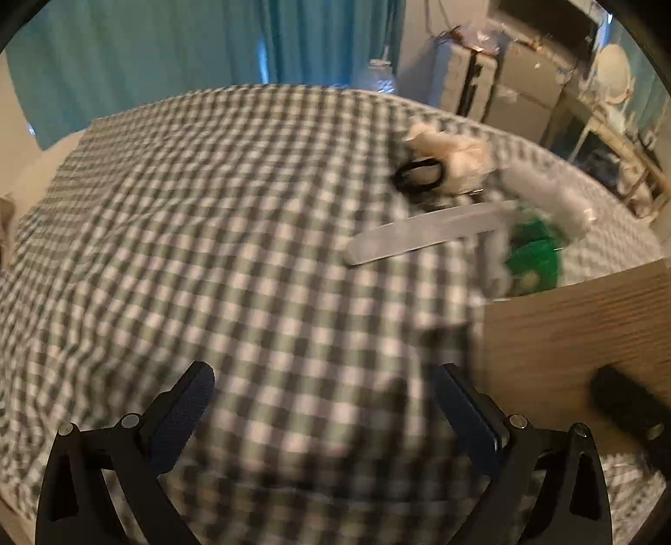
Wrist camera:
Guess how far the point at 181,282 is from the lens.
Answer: 15.3 centimeters
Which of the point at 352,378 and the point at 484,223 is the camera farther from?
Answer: the point at 484,223
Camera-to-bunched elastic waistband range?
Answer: bunched elastic waistband not found
